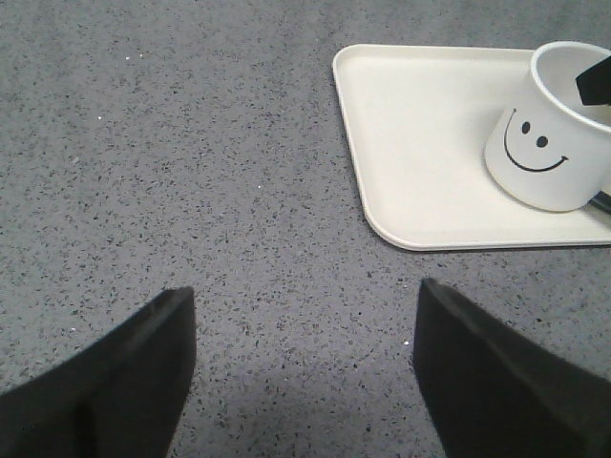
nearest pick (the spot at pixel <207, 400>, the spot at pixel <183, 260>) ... the spot at pixel <207, 400>
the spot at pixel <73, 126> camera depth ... 34.9 centimetres
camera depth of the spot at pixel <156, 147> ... 34.6 centimetres
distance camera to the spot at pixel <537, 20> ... 52.2 centimetres
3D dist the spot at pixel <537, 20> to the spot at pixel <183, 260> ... 47.0 centimetres
